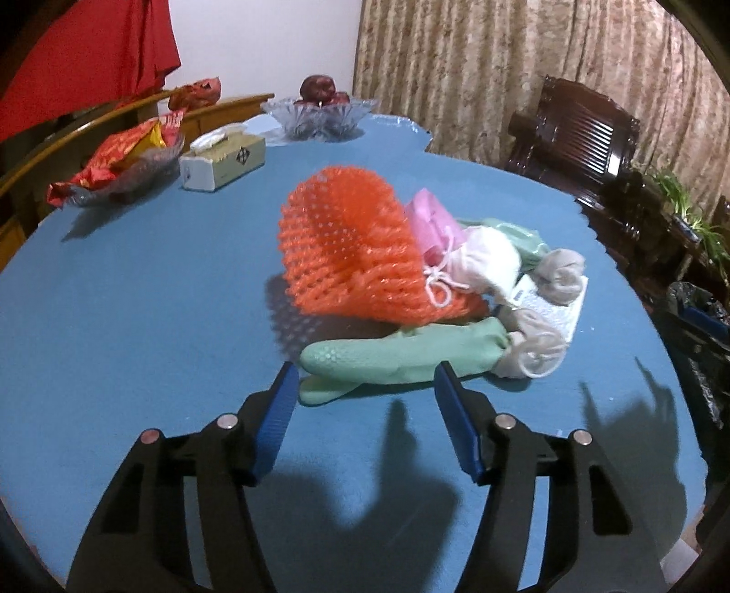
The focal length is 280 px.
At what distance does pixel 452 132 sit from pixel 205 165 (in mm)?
2096

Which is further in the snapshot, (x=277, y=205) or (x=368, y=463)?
(x=277, y=205)

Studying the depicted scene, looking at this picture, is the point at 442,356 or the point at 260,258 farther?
the point at 260,258

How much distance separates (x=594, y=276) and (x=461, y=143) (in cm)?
204.7

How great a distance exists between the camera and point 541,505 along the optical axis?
10.1 cm

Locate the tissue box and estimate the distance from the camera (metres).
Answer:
(228, 162), 0.328 metres

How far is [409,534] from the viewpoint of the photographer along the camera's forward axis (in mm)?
98

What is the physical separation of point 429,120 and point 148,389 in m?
2.361

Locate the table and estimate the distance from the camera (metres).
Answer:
(137, 297), 0.190 metres

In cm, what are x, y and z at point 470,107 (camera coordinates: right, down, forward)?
(77.3, -143.4, 163.3)

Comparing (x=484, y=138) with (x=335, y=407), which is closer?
(x=335, y=407)

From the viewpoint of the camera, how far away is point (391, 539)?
3.78 inches

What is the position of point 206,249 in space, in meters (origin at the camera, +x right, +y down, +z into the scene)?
(-0.157, -0.049, 0.240)

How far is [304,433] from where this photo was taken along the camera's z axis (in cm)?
13.4

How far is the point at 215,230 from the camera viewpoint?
26.5 cm

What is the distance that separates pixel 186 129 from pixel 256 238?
106.7 cm

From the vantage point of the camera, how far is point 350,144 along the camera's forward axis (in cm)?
49.0

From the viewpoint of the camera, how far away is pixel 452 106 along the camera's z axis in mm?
1700

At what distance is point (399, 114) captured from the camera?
1.950 m
